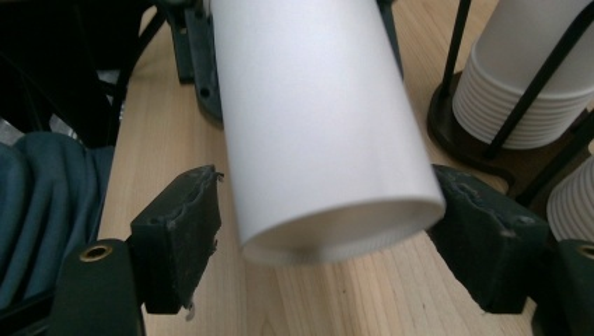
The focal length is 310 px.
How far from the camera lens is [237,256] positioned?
0.21 metres

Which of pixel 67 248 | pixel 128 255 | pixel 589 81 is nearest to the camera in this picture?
pixel 128 255

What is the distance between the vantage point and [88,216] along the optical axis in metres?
0.25

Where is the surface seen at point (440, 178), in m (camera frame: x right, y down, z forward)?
(0.040, 0.003, 0.084)

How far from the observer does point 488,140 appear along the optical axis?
8.43 inches

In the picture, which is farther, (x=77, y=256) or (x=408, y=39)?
(x=408, y=39)

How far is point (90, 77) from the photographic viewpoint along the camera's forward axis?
0.33 metres

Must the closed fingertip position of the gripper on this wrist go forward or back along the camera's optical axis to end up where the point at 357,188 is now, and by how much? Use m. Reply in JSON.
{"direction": "back", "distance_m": 0.040}

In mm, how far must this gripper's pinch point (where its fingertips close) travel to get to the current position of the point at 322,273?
106

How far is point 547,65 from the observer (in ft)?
0.48

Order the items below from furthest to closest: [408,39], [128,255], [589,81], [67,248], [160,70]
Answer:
[160,70] > [408,39] > [67,248] > [589,81] > [128,255]

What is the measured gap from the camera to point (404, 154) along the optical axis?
0.08m

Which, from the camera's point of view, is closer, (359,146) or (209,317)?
(359,146)

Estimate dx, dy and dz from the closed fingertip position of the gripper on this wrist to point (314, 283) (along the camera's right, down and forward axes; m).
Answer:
(0.003, 0.068, 0.083)

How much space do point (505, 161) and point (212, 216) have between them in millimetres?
208

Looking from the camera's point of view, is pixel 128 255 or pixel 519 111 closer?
pixel 128 255

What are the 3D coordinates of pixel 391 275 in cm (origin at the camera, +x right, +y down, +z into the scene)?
(6.0, 6.7, 19.0)

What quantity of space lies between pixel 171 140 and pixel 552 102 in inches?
11.33

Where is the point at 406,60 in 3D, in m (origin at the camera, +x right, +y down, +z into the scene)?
(0.108, -0.104, 0.295)

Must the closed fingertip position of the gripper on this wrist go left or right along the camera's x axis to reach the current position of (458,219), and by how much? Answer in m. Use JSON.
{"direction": "right", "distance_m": 0.032}

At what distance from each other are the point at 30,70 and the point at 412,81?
357mm

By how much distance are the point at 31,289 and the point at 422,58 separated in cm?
36.4

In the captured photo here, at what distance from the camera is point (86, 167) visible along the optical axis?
291mm

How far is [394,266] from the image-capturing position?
19.3 cm

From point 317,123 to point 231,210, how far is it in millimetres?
174

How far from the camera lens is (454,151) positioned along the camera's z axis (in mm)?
223

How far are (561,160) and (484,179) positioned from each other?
6.1 cm
